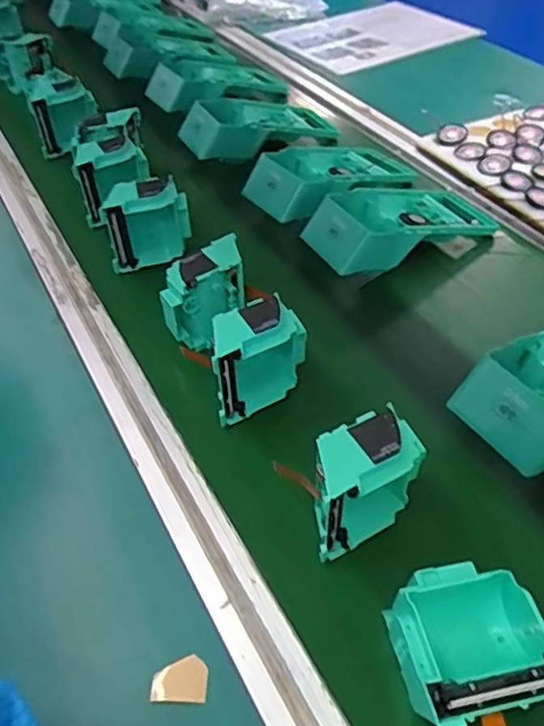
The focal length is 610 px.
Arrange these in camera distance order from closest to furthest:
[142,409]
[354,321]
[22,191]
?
[142,409] → [354,321] → [22,191]

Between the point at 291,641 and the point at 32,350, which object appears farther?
the point at 32,350

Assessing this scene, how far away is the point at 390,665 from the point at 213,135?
58.6 cm

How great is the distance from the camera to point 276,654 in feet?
1.119

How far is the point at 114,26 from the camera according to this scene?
95.0 centimetres

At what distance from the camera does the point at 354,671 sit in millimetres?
347

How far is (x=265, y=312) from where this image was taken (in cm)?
44.5

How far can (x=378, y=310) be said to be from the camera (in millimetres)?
543

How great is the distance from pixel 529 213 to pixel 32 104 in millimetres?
569

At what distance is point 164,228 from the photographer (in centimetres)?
58.7

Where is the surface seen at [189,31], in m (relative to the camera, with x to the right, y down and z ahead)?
(-0.137, -0.545, 1.010)

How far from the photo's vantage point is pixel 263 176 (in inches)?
24.89

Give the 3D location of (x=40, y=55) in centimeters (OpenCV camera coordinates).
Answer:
(-33.3, -44.3, 88.1)

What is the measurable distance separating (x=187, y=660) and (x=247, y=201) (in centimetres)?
47.3

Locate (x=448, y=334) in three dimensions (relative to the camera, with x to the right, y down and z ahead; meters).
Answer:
(0.155, -0.025, 0.540)

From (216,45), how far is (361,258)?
0.666m

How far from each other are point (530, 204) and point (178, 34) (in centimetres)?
67.4

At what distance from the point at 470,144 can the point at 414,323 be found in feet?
0.961

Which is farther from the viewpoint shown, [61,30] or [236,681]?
[61,30]

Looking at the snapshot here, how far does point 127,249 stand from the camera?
59.0 cm

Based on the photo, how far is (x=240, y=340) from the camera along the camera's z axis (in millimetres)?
421

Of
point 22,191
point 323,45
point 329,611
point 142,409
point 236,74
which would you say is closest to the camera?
point 329,611

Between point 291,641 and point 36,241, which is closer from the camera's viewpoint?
point 291,641
